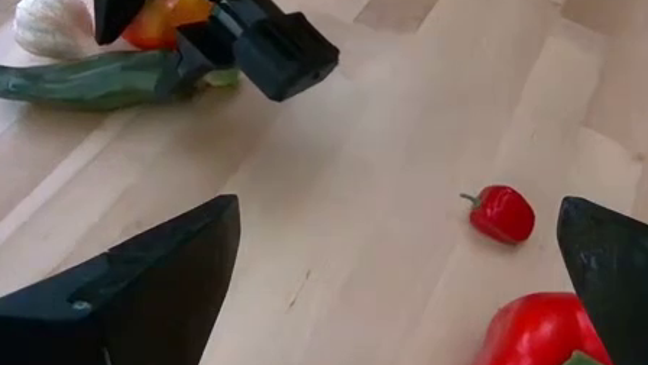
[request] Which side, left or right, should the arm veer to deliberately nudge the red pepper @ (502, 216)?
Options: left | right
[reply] right
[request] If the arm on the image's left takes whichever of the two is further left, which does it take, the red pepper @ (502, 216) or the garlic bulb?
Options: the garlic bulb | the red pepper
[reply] the garlic bulb
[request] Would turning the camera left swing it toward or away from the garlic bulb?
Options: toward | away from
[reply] toward
